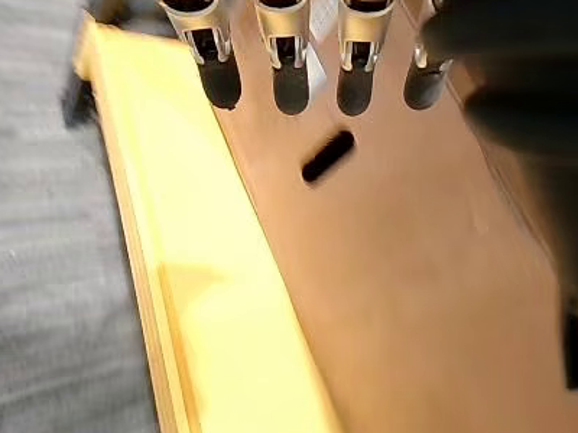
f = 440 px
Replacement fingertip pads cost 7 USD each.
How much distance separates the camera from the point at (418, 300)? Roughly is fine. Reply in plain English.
Along the camera's viewing axis, the point at (418, 300) is 35 centimetres out.

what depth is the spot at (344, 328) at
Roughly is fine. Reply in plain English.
In camera coordinates, the spot at (344, 328) has a depth of 41 centimetres.

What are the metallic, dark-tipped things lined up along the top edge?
They look like the fingers of a robotic hand or gripper.

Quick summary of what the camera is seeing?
Robot gripper fingers with dark tips hang over a brown surface with a small black pill-shaped mark or object on it, next to a bright yellow strip and a grey floor.

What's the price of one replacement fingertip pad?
7 USD each

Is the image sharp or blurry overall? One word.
Blurry

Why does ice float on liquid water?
Ice is less dense than liquid water because its molecules spread into an open crystal structure when it freezes.

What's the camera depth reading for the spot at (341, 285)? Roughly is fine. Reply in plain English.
The depth at the spot at (341, 285) is 41 centimetres.

